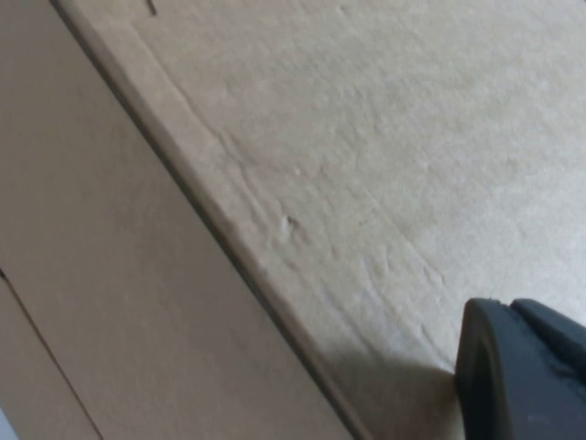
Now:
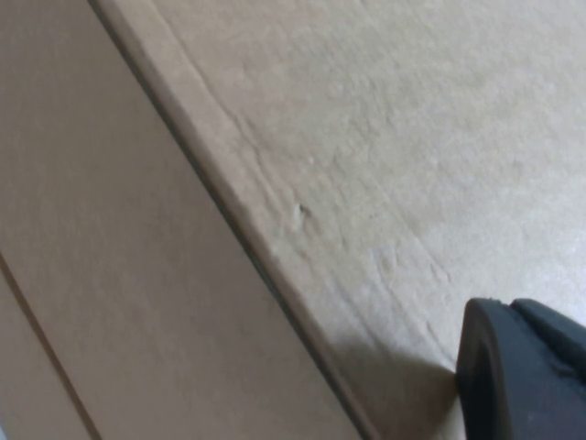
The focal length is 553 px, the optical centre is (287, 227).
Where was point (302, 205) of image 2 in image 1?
[290, 217]
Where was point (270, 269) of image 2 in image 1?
[259, 282]
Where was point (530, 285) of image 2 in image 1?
[529, 283]
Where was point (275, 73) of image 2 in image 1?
[258, 89]
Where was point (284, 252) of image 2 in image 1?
[272, 264]
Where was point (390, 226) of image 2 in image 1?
[381, 232]
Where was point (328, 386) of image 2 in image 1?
[322, 395]
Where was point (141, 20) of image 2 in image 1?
[122, 47]
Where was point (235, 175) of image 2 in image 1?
[221, 191]
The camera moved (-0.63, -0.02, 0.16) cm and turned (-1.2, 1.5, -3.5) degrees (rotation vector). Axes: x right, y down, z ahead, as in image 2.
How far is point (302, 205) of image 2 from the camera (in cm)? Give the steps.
Match in image 1: (290, 217)
Lens distortion: small
Corrected for the turn = (290, 217) rotated by (1.2, -1.5, 3.5) degrees = (276, 205)
Parallax in x = 276 - 302 = -26 px
Pixels from centre = 276 - 287 = -11 px
Depth = (focal length · move right - pixels from centre · move ahead) / parallax = (553 · (-0.63) - (-11) · 0.16) / (-26) = (-348.39 - (-1.76)) / (-26) = -346.63 / (-26) = 13.3 cm
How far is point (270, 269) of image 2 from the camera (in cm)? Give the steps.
Match in image 1: (259, 282)
Lens distortion: small
Corrected for the turn = (259, 282) rotated by (1.2, -1.5, 3.5) degrees = (242, 268)
Parallax in x = 242 - 270 = -28 px
Pixels from centre = 242 - 287 = -45 px
Depth = (focal length · move right - pixels from centre · move ahead) / parallax = (553 · (-0.63) - (-45) · 0.16) / (-28) = (-348.39 - (-7.2)) / (-28) = -341.19 / (-28) = 12.2 cm
